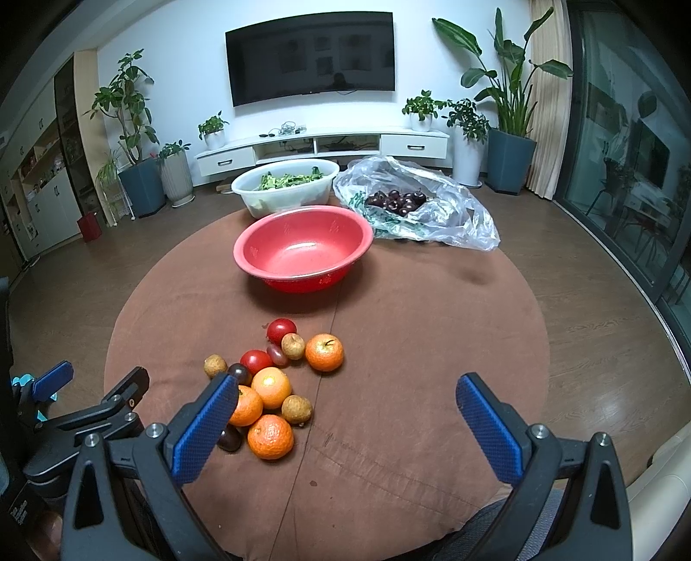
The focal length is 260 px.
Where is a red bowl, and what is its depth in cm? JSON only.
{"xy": [301, 250], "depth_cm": 42.5}
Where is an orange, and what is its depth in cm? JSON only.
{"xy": [270, 437], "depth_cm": 18.4}
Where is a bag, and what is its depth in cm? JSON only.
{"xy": [452, 217], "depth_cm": 38.8}
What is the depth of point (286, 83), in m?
1.57
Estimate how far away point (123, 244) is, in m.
1.60
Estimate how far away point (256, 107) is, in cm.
171.5
